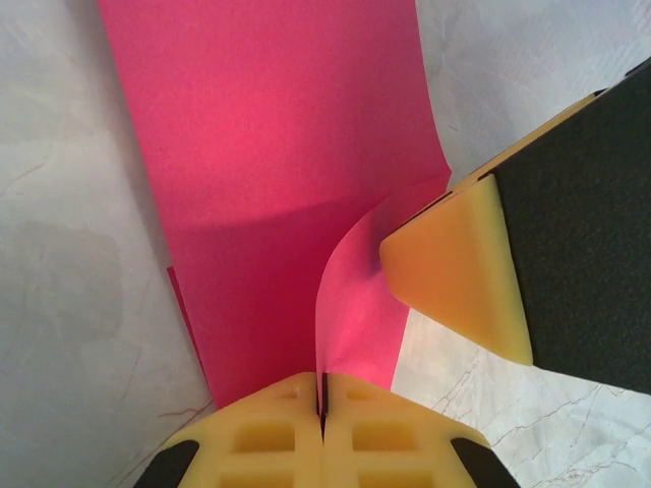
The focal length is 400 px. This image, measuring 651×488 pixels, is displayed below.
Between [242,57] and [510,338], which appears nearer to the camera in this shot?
[510,338]

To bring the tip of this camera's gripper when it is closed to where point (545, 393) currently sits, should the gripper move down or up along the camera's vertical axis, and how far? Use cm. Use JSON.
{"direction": "down", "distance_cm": 2.5}

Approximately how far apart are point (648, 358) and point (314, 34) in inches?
3.95

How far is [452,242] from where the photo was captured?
77 mm

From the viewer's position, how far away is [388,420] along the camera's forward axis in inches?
2.74

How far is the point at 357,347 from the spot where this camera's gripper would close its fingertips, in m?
0.016

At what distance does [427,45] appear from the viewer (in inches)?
5.26

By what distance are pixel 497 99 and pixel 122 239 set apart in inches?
5.73

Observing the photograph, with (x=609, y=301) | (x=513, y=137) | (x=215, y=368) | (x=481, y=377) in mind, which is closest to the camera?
(x=609, y=301)

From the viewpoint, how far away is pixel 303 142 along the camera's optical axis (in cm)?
10.0

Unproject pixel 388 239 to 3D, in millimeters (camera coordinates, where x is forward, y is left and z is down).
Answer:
(96, -16, -1)

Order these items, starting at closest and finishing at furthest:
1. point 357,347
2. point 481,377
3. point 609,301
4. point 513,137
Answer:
point 609,301 → point 357,347 → point 481,377 → point 513,137

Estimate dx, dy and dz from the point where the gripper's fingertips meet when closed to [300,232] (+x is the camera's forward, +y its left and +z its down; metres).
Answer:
(0.005, 0.005, -0.038)

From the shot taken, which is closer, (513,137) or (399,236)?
(399,236)

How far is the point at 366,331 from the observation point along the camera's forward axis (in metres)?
0.106

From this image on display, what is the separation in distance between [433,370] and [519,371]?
0.049 meters

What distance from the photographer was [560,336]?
0.067 meters

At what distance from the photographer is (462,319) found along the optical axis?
3.15 inches

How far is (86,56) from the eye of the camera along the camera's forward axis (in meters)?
0.075

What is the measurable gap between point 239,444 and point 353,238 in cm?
5.5

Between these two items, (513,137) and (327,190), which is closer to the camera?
(327,190)

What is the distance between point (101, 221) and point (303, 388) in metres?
0.051

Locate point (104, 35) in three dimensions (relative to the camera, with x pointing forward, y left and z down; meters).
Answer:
(0.077, 0.042, -0.041)

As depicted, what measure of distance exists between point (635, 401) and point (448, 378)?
0.158 m

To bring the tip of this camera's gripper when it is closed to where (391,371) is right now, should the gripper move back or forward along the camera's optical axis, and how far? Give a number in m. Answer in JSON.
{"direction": "forward", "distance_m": 0.017}

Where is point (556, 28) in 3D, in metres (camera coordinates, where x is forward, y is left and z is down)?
(0.192, -0.115, -0.105)

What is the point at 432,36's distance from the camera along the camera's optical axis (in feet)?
0.444
